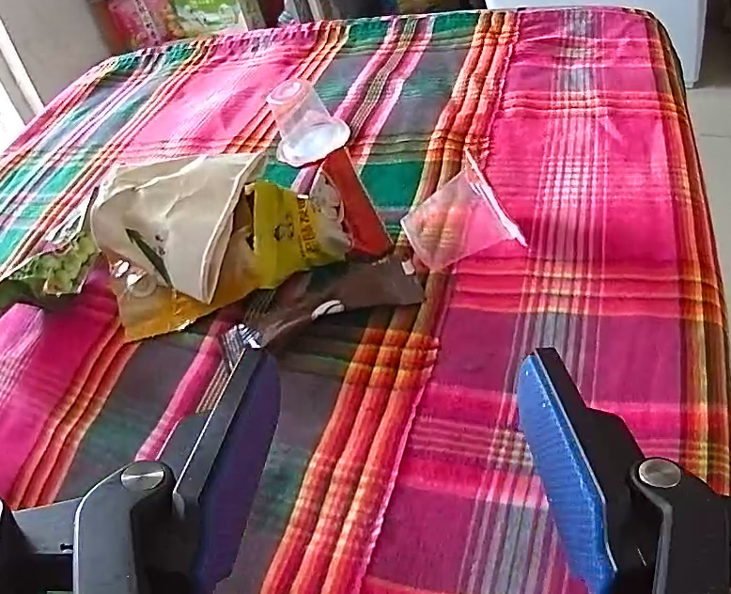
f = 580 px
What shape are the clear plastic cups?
They are tapered cylinders, wider at the rim than at the base.

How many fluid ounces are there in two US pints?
There are 32 US fluid ounces in two US pints.

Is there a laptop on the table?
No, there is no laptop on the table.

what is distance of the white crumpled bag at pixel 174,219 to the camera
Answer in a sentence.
The white crumpled bag at pixel 174,219 is at a depth of 25.8 centimetres.

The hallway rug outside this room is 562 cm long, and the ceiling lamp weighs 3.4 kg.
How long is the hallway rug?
562 cm

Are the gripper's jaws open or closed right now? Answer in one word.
Open

